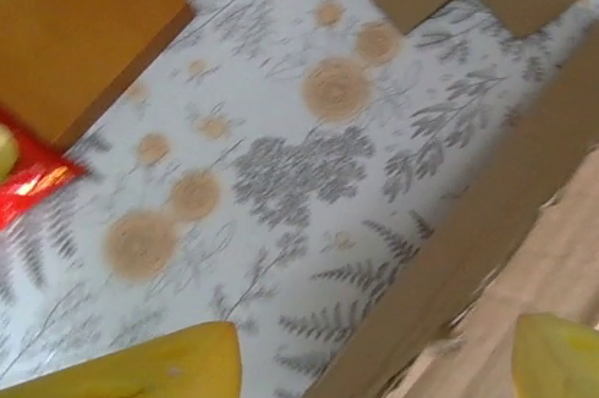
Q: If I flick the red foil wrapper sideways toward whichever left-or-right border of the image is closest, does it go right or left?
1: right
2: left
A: 2
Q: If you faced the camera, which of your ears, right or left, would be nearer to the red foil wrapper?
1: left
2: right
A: 2
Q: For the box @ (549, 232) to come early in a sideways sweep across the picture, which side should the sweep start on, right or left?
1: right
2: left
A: 1
